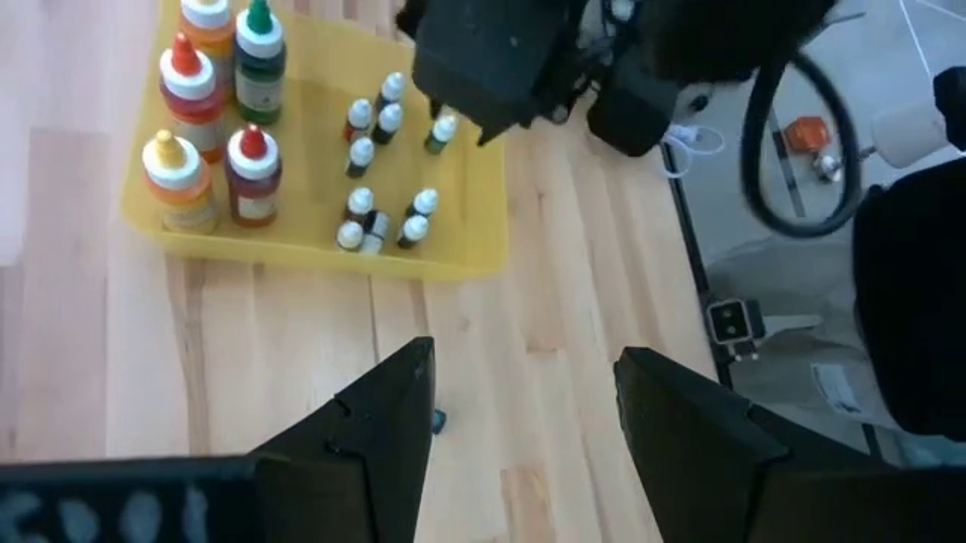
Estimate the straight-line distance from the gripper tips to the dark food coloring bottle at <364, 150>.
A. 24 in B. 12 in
B
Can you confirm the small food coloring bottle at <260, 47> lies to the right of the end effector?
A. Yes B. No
B
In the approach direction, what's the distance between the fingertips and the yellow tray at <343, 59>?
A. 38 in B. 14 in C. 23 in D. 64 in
B
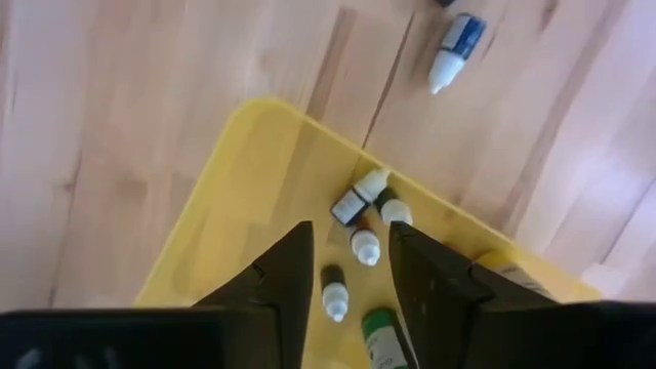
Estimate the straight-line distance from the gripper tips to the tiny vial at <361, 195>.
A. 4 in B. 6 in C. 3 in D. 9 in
A
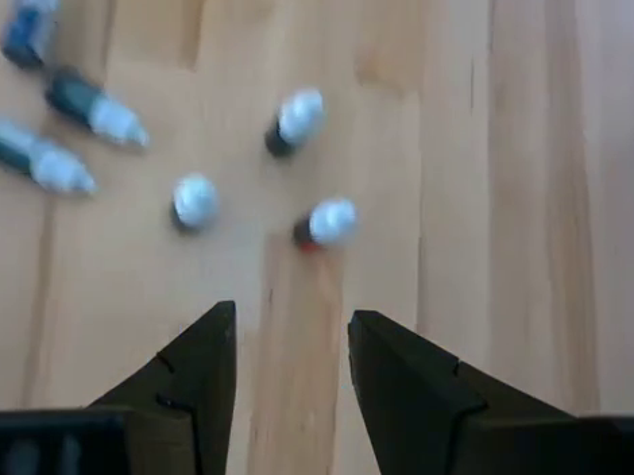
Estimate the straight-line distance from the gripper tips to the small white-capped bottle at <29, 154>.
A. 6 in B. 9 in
A
